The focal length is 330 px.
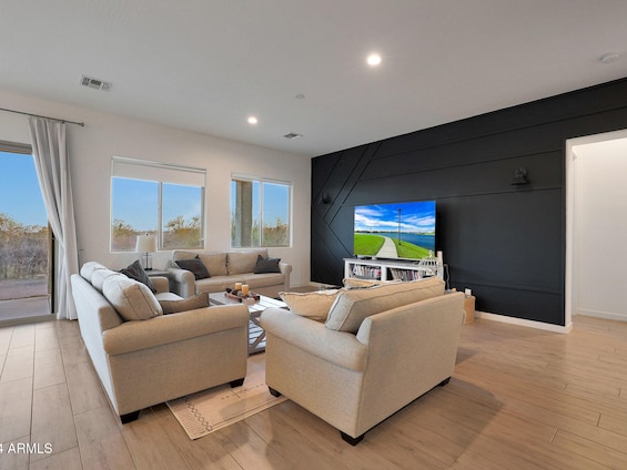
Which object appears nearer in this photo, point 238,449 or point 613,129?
point 238,449

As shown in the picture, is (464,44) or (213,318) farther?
(464,44)

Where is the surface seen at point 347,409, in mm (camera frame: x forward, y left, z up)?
(1783, -192, -959)

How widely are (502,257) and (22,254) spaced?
6.24 metres

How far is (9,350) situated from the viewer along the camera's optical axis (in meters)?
3.32

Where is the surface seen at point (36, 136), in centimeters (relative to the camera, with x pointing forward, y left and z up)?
(423, 345, 122)

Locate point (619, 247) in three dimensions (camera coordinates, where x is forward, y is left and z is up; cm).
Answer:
(434, -426, -18)

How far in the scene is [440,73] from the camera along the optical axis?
3.35m

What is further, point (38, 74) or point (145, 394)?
point (38, 74)

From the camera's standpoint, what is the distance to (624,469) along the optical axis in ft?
5.21

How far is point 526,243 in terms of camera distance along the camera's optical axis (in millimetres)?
4097

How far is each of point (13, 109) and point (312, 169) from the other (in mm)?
4821

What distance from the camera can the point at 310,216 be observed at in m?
7.32

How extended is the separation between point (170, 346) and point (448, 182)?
436 cm

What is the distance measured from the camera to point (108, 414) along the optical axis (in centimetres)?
216

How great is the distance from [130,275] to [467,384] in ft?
11.4

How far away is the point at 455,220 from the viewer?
483cm

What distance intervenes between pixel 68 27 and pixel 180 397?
121 inches

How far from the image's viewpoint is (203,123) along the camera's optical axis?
5.11m

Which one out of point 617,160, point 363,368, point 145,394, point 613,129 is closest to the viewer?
point 363,368

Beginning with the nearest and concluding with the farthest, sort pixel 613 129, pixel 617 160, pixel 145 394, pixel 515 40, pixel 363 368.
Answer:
pixel 363 368 → pixel 145 394 → pixel 515 40 → pixel 613 129 → pixel 617 160

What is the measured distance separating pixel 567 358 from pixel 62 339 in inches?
204

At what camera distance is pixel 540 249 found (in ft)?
13.0
